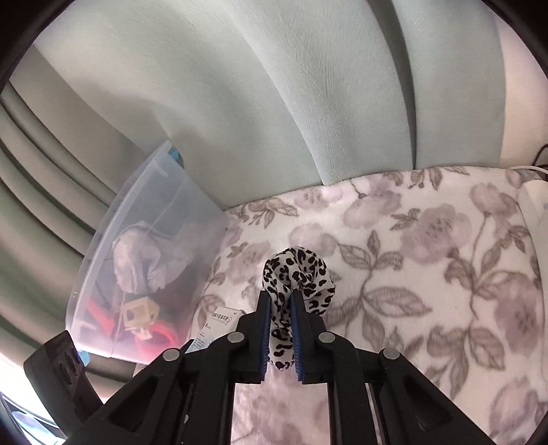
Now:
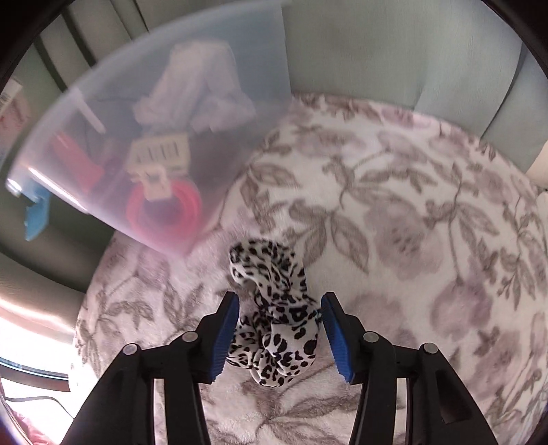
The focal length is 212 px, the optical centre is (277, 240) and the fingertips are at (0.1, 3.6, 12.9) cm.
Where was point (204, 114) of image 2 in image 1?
[153, 279]
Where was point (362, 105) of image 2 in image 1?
[277, 203]
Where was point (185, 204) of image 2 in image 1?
[164, 337]
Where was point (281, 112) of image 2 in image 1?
[218, 236]
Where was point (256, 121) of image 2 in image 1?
[199, 256]
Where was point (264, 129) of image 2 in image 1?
[209, 258]
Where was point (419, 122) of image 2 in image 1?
[329, 197]
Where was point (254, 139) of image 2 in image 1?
[205, 269]
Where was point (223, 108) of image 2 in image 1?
[160, 273]
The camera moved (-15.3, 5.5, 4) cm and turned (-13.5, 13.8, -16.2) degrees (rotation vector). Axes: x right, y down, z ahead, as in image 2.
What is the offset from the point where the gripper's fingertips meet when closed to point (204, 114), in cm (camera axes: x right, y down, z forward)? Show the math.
In image 1: (153, 279)
Lens distortion: too large to triangulate
Depth by eye ≈ 13.6 cm
Right of the camera ≈ -5.6 cm
Down from the camera ≈ -9.8 cm
Offset = (right, down, depth) - fingertips = (-5.6, -9.8, 13.6) - (0.1, 3.6, 12.9) = (-5.7, -13.4, 0.7) cm
Would the fingertips close on that exact spot? no
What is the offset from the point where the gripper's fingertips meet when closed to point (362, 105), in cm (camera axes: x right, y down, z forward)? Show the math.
In image 1: (277, 203)
Lens distortion: too large to triangulate
Depth by eye ≈ 22.2 cm
Right of the camera ≈ 11.3 cm
Down from the camera ≈ -17.9 cm
Offset = (right, down, depth) - fingertips = (11.3, -17.9, 22.2) - (0.1, 3.6, 12.9) = (11.2, -21.5, 9.3) cm
Would the fingertips close on that exact spot? no
